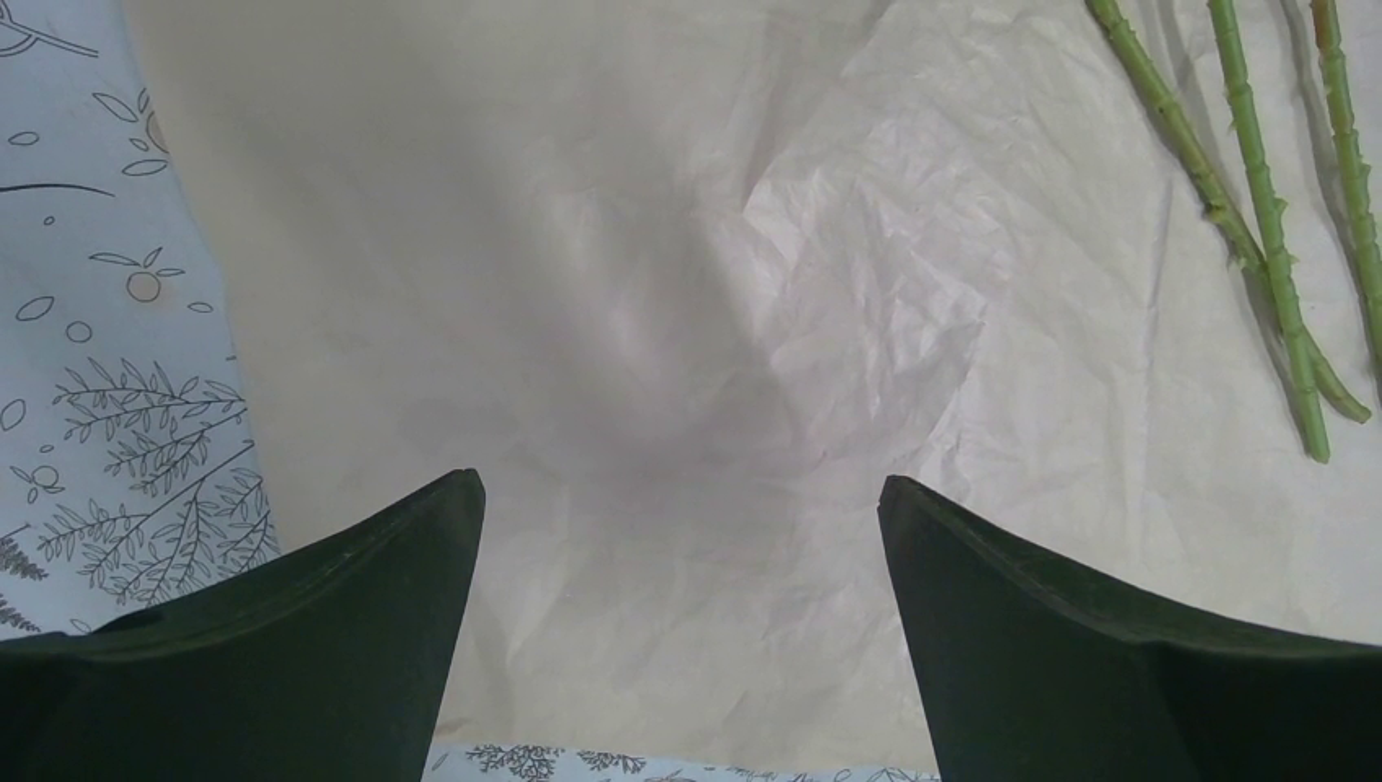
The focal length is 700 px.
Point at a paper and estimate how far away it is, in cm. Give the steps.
Location: (683, 259)
Edges: (248, 385), (1280, 385)
Size in the image = 1280 − 248 = 1032 px
Physical size ≈ 30.6 cm
Distance = focal length × physical size ÷ size in the image = 700 × 30.6 ÷ 1032 = 20.8 cm
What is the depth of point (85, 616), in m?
0.207
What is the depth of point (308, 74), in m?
0.172
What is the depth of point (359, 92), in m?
0.174
